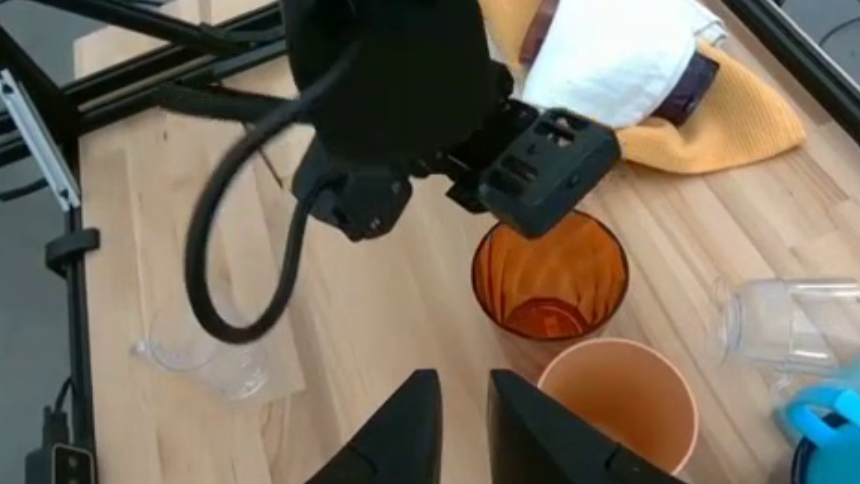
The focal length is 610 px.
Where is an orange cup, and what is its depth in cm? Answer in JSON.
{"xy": [610, 377], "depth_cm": 33.2}
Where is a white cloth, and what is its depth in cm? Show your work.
Location: (618, 45)
Endpoints: (547, 31), (677, 79)
Size in the image = sqrt((677 - 547)^2 + (79 - 31)^2) = 139 px
Actual size: about 11.6 cm
Depth = focal length * actual size / size in the image = 610 * 11.6 / 139 = 50.9 cm
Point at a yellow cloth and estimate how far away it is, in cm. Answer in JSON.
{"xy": [742, 128], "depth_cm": 53.8}
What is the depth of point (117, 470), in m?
0.51
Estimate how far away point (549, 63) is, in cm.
50.0
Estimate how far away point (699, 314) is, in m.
0.49
